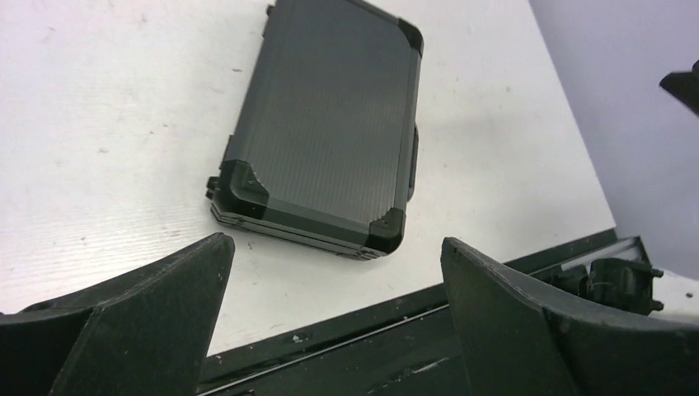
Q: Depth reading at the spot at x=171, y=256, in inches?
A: I'd say 4.4 inches.
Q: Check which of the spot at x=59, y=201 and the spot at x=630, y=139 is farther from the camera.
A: The spot at x=630, y=139 lies farther out.
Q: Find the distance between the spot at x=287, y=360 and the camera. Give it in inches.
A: Approximately 16.3 inches.
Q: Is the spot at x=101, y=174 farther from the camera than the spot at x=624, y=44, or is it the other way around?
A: The spot at x=624, y=44, it's more distant.
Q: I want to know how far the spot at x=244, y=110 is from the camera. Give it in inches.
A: The spot at x=244, y=110 sits about 14.6 inches away.
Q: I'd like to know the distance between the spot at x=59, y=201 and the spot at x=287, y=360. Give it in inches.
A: 11.7 inches or so.
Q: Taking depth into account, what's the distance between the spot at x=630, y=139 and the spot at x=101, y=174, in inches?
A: Somewhere around 36.4 inches.
